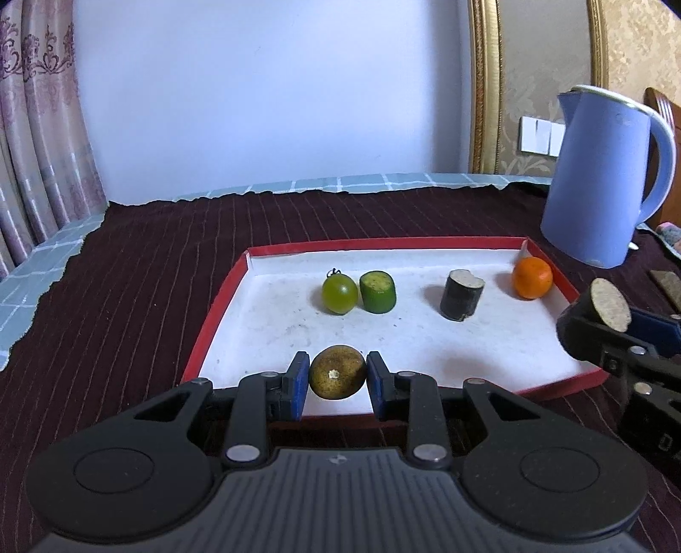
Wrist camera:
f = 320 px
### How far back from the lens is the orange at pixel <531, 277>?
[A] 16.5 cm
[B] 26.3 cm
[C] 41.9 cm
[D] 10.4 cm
B

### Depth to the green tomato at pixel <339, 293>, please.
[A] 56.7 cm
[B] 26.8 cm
B

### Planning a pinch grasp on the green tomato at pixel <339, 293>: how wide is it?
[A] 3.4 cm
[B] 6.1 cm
A

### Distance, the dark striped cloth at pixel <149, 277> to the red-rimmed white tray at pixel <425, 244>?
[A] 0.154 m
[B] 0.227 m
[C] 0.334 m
C

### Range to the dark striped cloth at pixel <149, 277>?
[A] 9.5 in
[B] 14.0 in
B

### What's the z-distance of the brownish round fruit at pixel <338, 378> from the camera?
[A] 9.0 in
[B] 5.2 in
B

